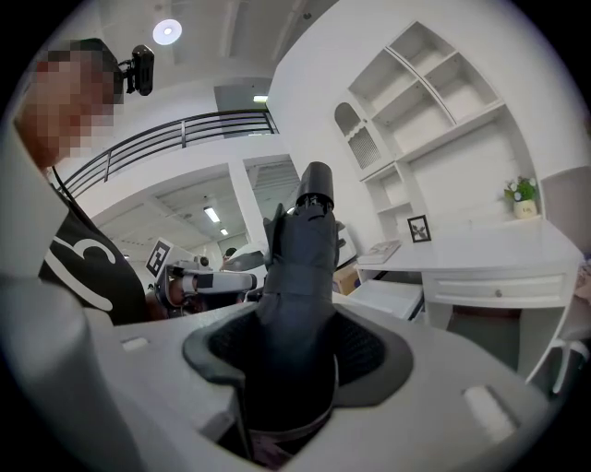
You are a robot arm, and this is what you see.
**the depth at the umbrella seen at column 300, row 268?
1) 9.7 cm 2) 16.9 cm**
1

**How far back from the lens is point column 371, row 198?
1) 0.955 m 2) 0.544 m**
1

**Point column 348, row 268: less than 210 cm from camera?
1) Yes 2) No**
1

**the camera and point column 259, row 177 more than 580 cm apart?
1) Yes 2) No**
2

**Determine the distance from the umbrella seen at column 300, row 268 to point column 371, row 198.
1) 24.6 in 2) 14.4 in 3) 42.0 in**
3

